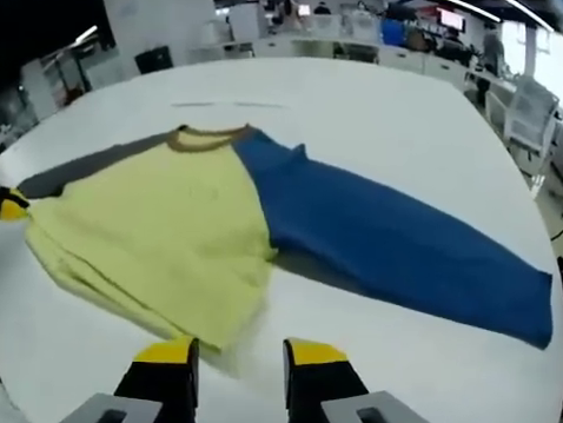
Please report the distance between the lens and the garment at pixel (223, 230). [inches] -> ~8.2 inches
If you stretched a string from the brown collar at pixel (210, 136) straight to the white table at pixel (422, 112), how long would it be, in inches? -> ~16.0 inches
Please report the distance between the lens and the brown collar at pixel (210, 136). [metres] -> ~0.352 metres
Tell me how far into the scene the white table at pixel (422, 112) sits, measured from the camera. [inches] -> ~16.4 inches
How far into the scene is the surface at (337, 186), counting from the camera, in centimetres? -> ~24.4 centimetres
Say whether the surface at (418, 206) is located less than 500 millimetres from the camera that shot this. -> yes
